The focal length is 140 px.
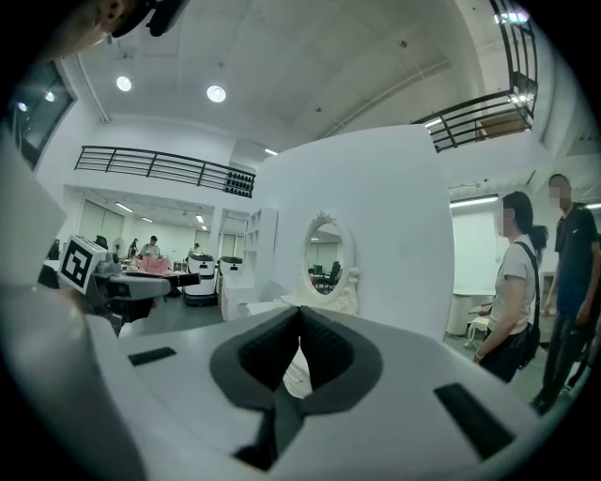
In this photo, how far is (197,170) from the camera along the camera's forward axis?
10.507 ft

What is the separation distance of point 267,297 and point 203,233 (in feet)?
20.16

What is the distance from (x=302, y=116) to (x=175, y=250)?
7.63 meters

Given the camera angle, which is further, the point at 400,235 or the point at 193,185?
the point at 193,185

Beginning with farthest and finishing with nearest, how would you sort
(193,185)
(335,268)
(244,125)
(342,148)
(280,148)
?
(280,148) → (244,125) → (193,185) → (342,148) → (335,268)

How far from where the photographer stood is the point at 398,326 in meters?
0.59

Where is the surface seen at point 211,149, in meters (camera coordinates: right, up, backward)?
(-2.860, 2.823, -3.670)

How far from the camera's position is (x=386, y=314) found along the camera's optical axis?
662 millimetres

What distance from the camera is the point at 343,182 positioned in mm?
1084

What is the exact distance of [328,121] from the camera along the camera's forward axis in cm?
407.2

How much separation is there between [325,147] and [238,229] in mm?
5438

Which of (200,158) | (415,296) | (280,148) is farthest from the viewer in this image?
(280,148)

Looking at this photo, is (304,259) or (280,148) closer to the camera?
(304,259)

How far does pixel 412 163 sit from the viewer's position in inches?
25.12

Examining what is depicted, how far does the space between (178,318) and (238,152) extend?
5279mm

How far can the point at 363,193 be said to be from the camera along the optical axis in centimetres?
91.1

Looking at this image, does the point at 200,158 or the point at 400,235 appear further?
the point at 200,158

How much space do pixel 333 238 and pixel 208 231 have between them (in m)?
6.98

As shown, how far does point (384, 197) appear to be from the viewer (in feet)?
2.56

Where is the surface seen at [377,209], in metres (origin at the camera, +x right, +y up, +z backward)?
(0.474, 0.181, -0.816)

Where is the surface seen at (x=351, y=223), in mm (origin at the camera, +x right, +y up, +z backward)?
(357, 105, -967)

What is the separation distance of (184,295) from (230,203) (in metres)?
2.52

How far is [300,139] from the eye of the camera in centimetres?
489.9
